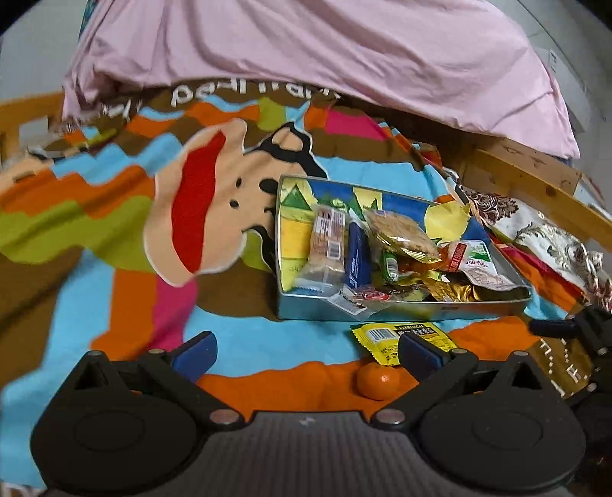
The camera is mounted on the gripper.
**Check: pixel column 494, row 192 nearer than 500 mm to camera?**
nope

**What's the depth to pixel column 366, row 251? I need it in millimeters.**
350 mm

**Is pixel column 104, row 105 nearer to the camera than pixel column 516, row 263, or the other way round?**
pixel column 516, row 263

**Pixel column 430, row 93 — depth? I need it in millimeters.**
588 mm

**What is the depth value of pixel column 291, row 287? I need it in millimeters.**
296 mm

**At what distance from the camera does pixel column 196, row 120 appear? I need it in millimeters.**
398 mm

